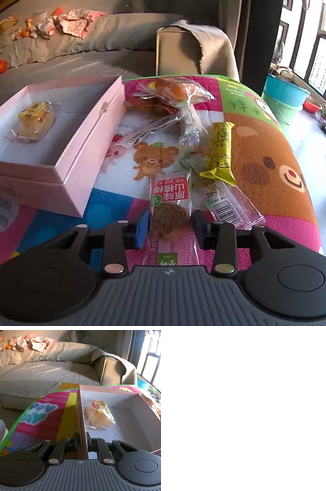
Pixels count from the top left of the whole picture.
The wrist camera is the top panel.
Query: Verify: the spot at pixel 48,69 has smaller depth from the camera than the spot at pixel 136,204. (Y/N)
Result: N.
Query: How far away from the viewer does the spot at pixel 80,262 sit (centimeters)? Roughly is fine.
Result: Around 5 centimeters.
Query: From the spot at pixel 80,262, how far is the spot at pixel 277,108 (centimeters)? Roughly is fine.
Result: Around 133 centimeters.
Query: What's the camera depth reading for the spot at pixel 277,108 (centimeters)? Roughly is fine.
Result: Around 105 centimeters.
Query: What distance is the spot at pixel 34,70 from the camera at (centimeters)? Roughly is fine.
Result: Around 85 centimeters.
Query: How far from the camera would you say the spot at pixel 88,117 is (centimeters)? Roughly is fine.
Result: Around 17 centimeters.
